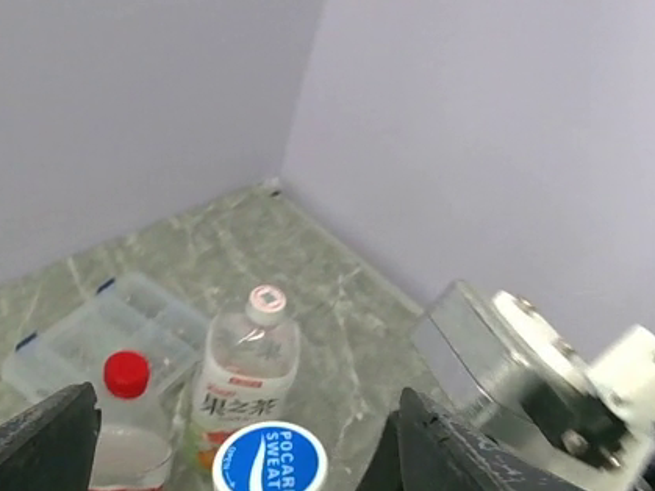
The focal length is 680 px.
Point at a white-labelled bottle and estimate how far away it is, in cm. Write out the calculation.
Location: (247, 390)
Edges: (202, 367), (291, 387)
Span in pixels = sqrt((291 - 202)^2 + (387 - 367)^2) = 91 px
Real span ≈ 7.7 cm
Depth = focal length * real span / span in pixels = 680 * 7.7 / 91 = 57.5 cm
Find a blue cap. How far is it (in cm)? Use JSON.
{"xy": [272, 468], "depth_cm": 16.8}
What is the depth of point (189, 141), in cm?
87.0
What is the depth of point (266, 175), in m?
1.046
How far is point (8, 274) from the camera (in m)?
0.792
